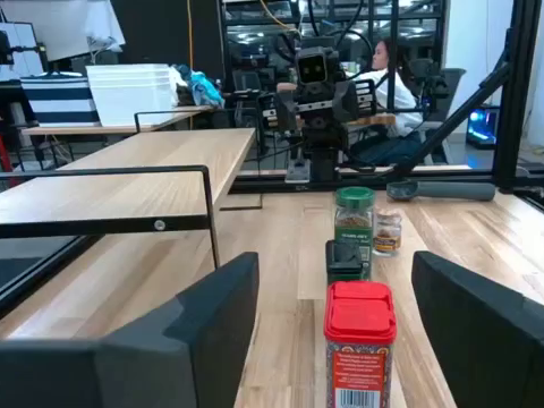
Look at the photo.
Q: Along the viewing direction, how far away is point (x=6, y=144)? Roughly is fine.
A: ~402 cm
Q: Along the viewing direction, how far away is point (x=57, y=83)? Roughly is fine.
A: ~253 cm
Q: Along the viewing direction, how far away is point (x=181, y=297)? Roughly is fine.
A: ~8 cm
